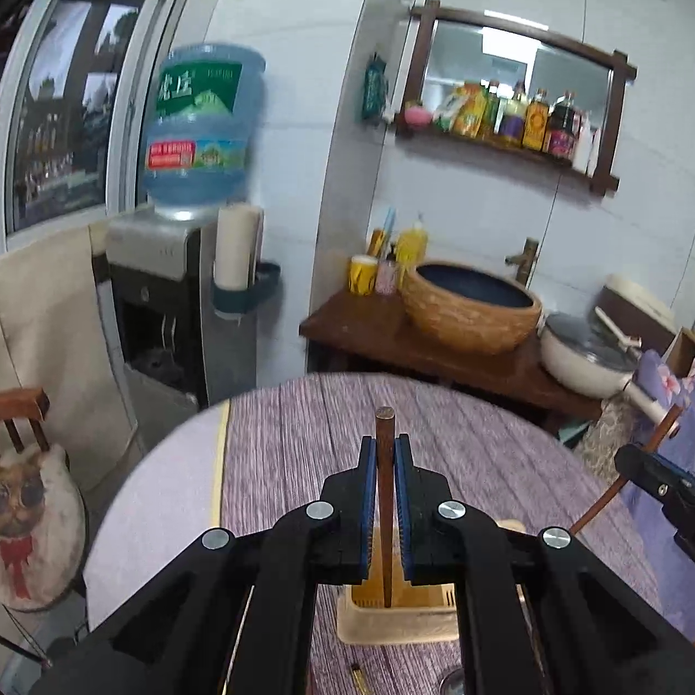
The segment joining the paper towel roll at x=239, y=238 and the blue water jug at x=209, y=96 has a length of 32.9 cm.
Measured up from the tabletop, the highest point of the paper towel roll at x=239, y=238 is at 27.8 cm.
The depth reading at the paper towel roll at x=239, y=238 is 58.7 cm.
